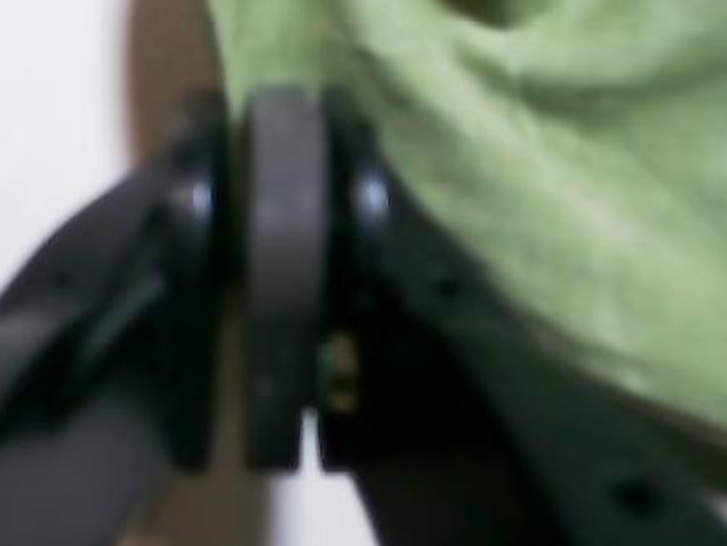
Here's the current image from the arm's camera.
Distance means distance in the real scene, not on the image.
Straight-line distance, the spot at column 274, row 27 to the spot at column 174, row 55: 0.026 meters.
The distance between the lens and the spot at column 274, row 27 is 0.136 meters.
The picture puts the spot at column 174, row 55 at a depth of 0.153 meters.
From the lens, the spot at column 100, row 109 is about 0.152 meters away.
